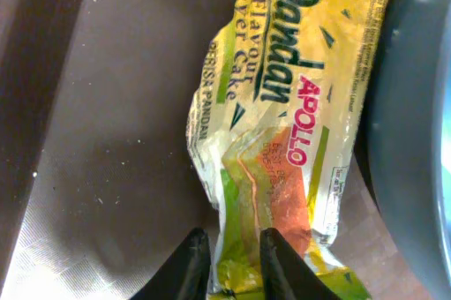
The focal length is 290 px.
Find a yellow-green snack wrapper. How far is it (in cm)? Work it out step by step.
Location: (277, 101)
Edges: (186, 132), (352, 144)
Span in pixels = sqrt((352 - 186)^2 + (144 - 132)^2) = 166 px
Real span: about 5.0 cm
Distance = focal length * real span / span in pixels = 290 * 5.0 / 166 = 8.7 cm
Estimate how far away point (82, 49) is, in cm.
8.6
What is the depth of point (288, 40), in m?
0.081
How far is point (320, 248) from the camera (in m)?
0.089
